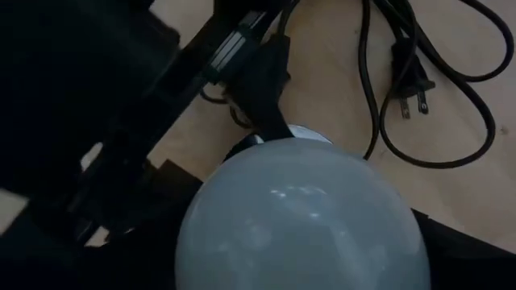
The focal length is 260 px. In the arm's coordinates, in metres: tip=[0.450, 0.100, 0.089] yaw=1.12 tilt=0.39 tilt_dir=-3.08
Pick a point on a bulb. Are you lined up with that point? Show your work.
Bulb: at (302, 217)
Spot straight below the gripper: (285, 191)
Error right in the picture ≈ 0.009 m
Error up in the picture ≈ 0.003 m
Picture right, in the arm's axes = (cos(yaw), sin(yaw)) = (cos(1.12), sin(1.12)) = (0.436, 0.900)
Picture up, in the arm's axes = (-sin(yaw), cos(yaw)) = (-0.900, 0.436)
Move = error right × picture right + error up × picture up = 0.009 × (0.436, 0.900) + 0.003 × (-0.900, 0.436) = (0.001, 0.009) m
New position = tip + move = (0.450, 0.100) + (0.001, 0.009) = (0.451, 0.109) m
Distance to move = √(0.001² + 0.009²) = 0.009 m
Lined up (within 0.02 m)? 0.009 < 0.02, so yes
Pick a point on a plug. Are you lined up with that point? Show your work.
Plug: at (420, 80)
Spot straight below the gripper: (285, 191)
Error right in the picture ≈ 0.083 m
Error up in the picture ≈ 0.062 m
Picture right, in the arm's axes = (cos(yaw), sin(yaw)) = (cos(1.12), sin(1.12)) = (0.436, 0.900)
Picture up, in the arm's axes = (-sin(yaw), cos(yaw)) = (-0.900, 0.436)
Move = error right × picture right + error up × picture up = 0.083 × (0.436, 0.900) + 0.062 × (-0.900, 0.436) = (-0.020, 0.102) m
New position = tip + move = (0.450, 0.100) + (-0.020, 0.102) = (0.430, 0.202) m
Distance to move = √((-0.020)² + 0.102²) = 0.104 m
Lined up (within 0.02 m)? 0.104 ≥ 0.02, so no
